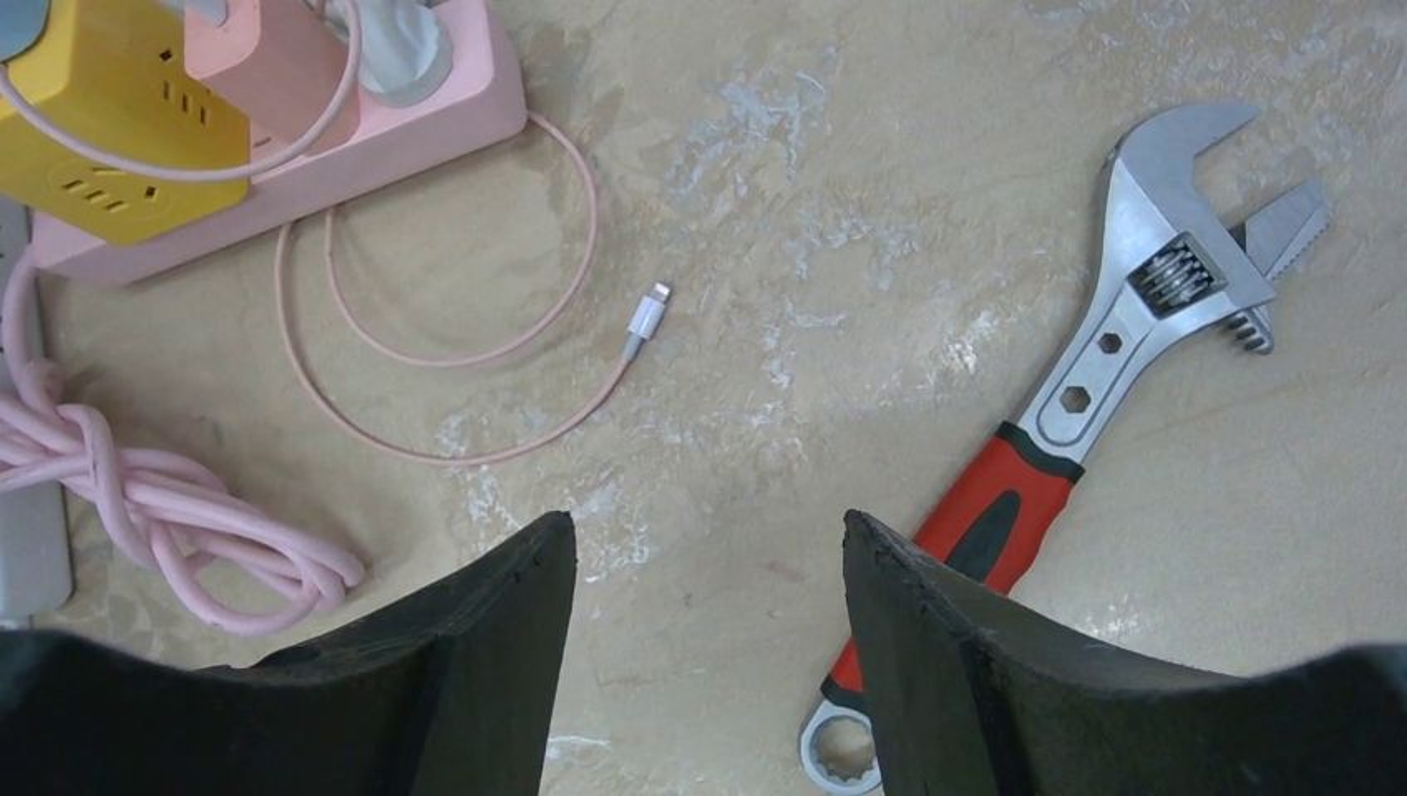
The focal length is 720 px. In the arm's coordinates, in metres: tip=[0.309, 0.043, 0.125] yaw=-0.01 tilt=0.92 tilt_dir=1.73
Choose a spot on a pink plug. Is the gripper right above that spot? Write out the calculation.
Pink plug: pixel (266, 58)
Where the gripper would land: (777, 510)
Error right in the picture ≈ -0.140 m
Error up in the picture ≈ 0.136 m
Picture right, in the arm's axes = (cos(yaw), sin(yaw)) = (cos(-0.01), sin(-0.01)) = (1.000, -0.010)
Picture up, in the arm's axes = (-sin(yaw), cos(yaw)) = (0.010, 1.000)
Move = error right × picture right + error up × picture up = -0.140 × (1.000, -0.010) + 0.136 × (0.010, 1.000) = (-0.139, 0.137) m
New position = tip + move = (0.309, 0.043) + (-0.139, 0.137) = (0.170, 0.180) m
Length of the move = √((-0.139)² + 0.137²) = 0.195 m
Lined up (within 0.02 m)? 0.195 ≥ 0.02, so no
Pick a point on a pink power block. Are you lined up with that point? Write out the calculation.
Pink power block: pixel (407, 140)
Where the gripper would land: (777, 510)
Error right in the picture ≈ -0.123 m
Error up in the picture ≈ 0.129 m
Picture right, in the arm's axes = (cos(yaw), sin(yaw)) = (cos(-0.01), sin(-0.01)) = (1.000, -0.010)
Picture up, in the arm's axes = (-sin(yaw), cos(yaw)) = (0.010, 1.000)
Move = error right × picture right + error up × picture up = -0.123 × (1.000, -0.010) + 0.129 × (0.010, 1.000) = (-0.122, 0.130) m
New position = tip + move = (0.309, 0.043) + (-0.122, 0.130) = (0.187, 0.173) m
Length of the move = √((-0.122)² + 0.130²) = 0.178 m
Lined up (within 0.02 m)? 0.178 ≥ 0.02, so no
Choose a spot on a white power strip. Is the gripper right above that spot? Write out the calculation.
White power strip: pixel (37, 576)
Where the gripper would land: (777, 510)
Error right in the picture ≈ -0.301 m
Error up in the picture ≈ -0.029 m
Picture right, in the arm's axes = (cos(yaw), sin(yaw)) = (cos(-0.01), sin(-0.01)) = (1.000, -0.010)
Picture up, in the arm's axes = (-sin(yaw), cos(yaw)) = (0.010, 1.000)
Move = error right × picture right + error up × picture up = -0.301 × (1.000, -0.010) + (-0.029) × (0.010, 1.000) = (-0.301, -0.026) m
New position = tip + move = (0.309, 0.043) + (-0.301, -0.026) = (0.008, 0.017) m
Length of the move = √((-0.301)² + (-0.026)²) = 0.302 m
Lined up (within 0.02 m)? 0.302 ≥ 0.02, so no
